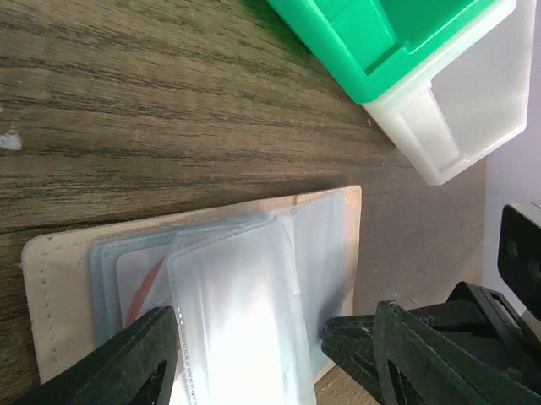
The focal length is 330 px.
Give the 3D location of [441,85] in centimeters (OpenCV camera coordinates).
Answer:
(12.7, -9.1, 24.9)

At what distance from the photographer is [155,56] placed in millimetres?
105

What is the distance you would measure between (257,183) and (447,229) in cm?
31.8

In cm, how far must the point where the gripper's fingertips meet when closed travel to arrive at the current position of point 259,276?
3.4

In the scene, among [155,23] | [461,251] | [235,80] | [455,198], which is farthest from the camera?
[461,251]

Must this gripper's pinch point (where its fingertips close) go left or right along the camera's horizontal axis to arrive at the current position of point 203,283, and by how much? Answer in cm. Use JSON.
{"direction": "left", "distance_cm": 2.4}

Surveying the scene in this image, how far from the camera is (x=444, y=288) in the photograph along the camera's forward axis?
1.254 ft

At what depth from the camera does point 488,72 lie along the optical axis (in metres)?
0.230

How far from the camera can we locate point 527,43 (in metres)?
0.220

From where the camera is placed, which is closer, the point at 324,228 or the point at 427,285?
the point at 324,228

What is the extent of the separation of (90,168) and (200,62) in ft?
0.178

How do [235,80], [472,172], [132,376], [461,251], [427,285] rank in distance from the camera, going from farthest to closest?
[472,172]
[461,251]
[427,285]
[235,80]
[132,376]

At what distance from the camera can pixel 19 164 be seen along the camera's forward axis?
0.079 meters

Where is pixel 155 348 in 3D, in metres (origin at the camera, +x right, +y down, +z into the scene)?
(-0.028, 0.034, 0.078)

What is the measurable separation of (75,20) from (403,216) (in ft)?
0.828

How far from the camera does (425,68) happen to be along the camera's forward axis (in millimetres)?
143

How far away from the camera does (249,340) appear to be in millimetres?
124

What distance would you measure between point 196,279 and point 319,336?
0.092 metres

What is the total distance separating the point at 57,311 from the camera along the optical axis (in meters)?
0.085

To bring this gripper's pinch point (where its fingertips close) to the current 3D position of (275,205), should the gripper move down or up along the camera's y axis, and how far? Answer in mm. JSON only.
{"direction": "up", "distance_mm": 35}

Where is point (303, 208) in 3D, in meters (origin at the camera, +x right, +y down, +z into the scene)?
(0.013, 0.002, 0.154)

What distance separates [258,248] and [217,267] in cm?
2.0

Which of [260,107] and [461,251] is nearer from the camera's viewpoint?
[260,107]

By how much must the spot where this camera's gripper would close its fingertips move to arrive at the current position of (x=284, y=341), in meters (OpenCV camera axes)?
(0.004, 0.023, 0.045)

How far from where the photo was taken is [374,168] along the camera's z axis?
227 millimetres

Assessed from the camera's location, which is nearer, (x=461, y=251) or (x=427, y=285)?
(x=427, y=285)
